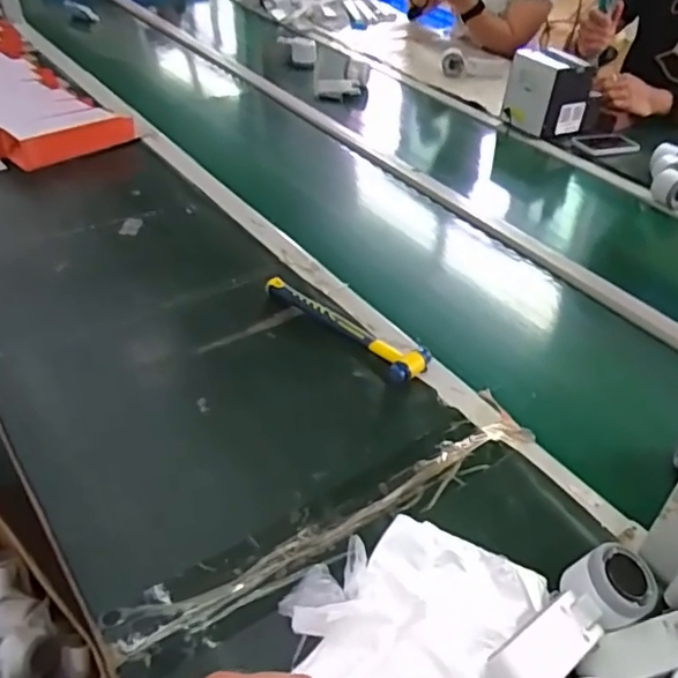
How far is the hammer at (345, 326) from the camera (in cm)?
80.2
